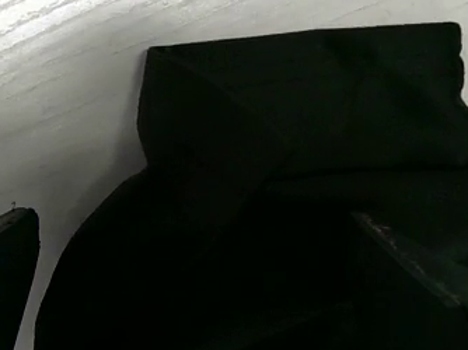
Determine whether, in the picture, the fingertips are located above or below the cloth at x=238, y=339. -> Above.
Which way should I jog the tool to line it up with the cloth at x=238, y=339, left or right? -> Right.
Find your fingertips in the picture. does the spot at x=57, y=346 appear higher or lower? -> Lower.
